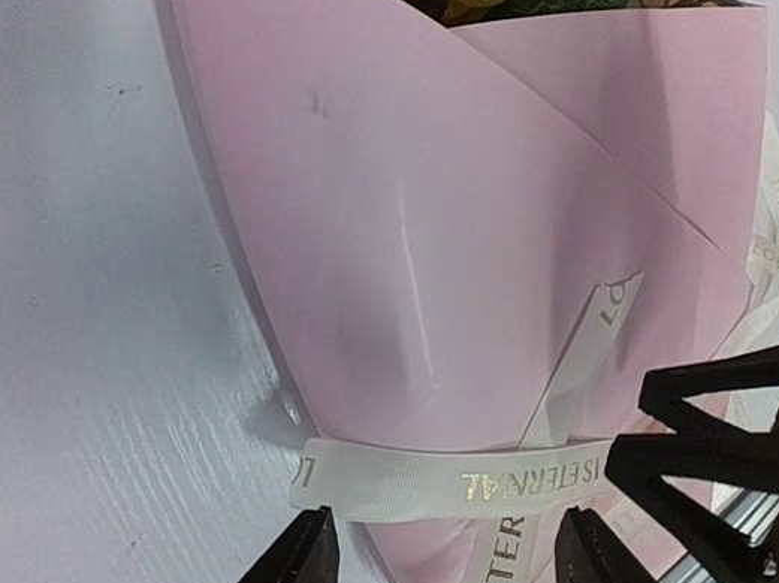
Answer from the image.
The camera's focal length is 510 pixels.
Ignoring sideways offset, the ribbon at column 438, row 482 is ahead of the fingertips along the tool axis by 4 cm.
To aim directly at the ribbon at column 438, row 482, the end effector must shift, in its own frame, down.
